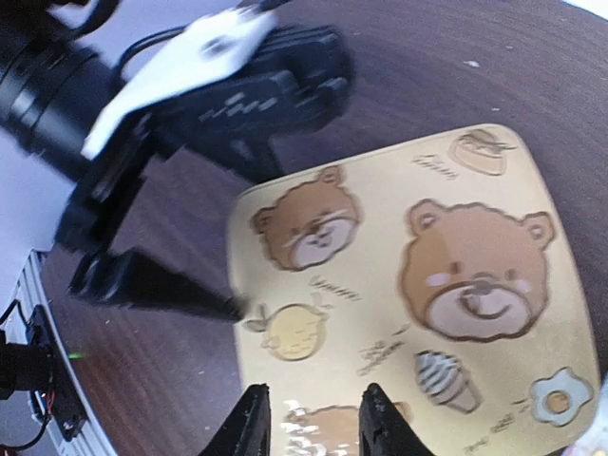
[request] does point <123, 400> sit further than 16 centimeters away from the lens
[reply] Yep
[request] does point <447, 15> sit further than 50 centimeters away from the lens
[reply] Nope
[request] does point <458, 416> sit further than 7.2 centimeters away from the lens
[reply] Yep
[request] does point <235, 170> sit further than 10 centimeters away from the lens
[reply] Yep
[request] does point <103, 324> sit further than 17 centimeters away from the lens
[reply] Yep
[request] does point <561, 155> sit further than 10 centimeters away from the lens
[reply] Yep
